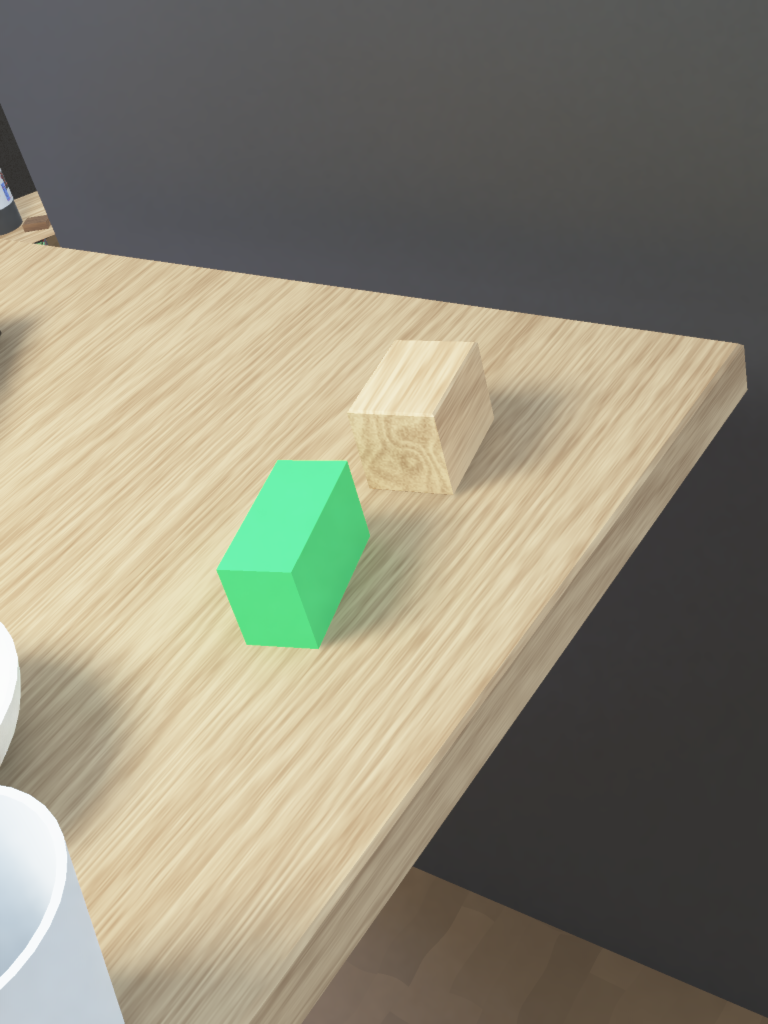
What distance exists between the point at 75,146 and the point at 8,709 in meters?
0.548

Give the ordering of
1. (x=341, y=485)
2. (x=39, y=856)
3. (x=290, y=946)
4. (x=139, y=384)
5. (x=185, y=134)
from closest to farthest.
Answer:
(x=39, y=856)
(x=290, y=946)
(x=341, y=485)
(x=139, y=384)
(x=185, y=134)

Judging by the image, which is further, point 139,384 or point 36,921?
point 139,384

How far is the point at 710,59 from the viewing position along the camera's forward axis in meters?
0.630

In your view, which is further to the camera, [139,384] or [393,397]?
[139,384]

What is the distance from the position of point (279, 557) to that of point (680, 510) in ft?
1.212

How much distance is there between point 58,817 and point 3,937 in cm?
7.7

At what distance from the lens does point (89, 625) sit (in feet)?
1.949

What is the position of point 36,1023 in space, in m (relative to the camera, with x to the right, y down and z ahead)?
(-0.094, 0.138, 0.366)

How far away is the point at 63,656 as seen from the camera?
582 millimetres

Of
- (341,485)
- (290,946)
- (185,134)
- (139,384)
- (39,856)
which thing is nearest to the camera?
(39,856)

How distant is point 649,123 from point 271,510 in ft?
0.932

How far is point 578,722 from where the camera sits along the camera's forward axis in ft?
3.384

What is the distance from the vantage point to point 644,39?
0.642 meters

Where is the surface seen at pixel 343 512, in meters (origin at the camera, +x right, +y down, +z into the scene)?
(-0.017, 0.000, 0.570)

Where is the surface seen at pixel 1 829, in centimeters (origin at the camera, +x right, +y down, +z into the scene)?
(-11.6, 9.7, 41.2)

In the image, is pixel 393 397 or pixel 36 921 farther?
pixel 393 397

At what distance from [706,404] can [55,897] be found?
0.384 meters

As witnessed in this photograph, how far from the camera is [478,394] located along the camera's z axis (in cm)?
62.3

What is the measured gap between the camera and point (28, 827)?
404 mm

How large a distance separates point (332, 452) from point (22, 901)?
287 millimetres

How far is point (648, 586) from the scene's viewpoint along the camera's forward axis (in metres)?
0.888

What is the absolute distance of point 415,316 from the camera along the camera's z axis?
2.417ft
